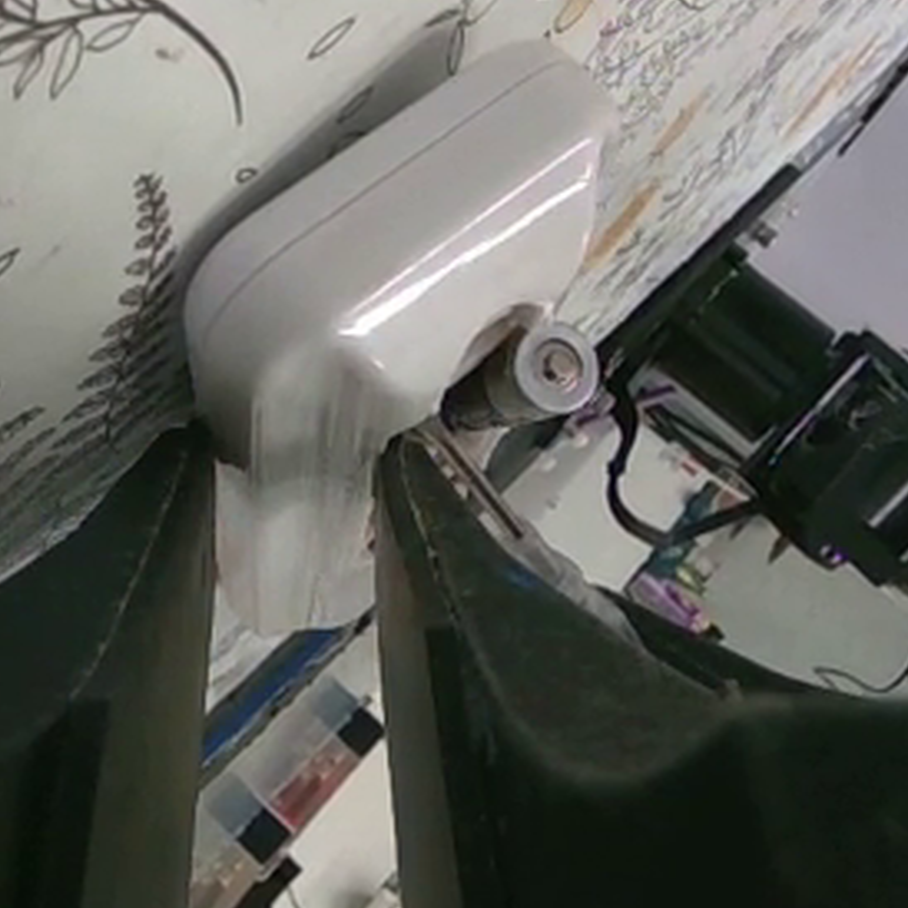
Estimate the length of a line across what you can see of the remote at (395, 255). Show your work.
Actual size ≈ 5.9 cm
Opposite edges: (236, 492), (540, 41)
Size in pixels = √((540 - 236)² + (492 - 41)²) = 544 px
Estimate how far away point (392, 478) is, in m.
0.130
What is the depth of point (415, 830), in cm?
10.5
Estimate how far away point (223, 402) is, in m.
0.130
